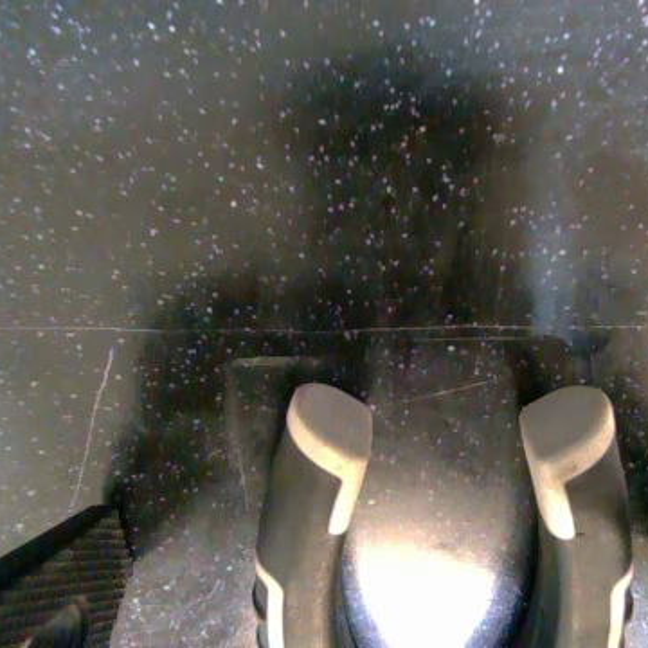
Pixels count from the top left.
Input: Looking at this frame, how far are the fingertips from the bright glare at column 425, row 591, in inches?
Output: 0.5 inches
